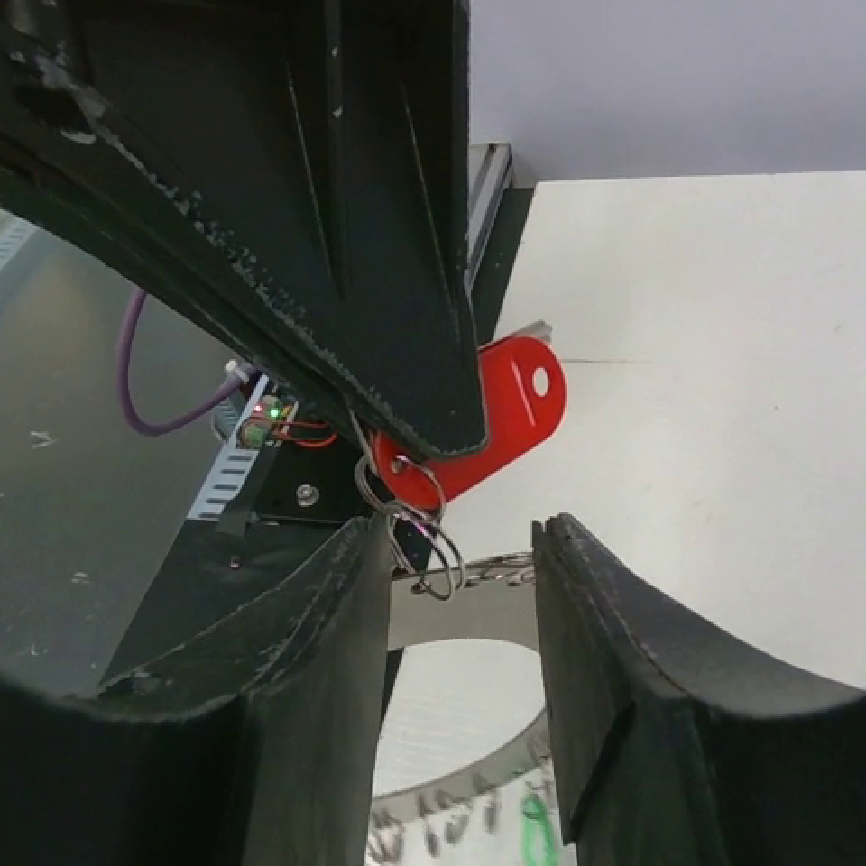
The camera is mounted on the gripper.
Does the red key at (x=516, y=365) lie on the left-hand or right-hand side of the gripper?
That's right.

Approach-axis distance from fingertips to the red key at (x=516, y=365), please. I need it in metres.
Still 0.030 metres.

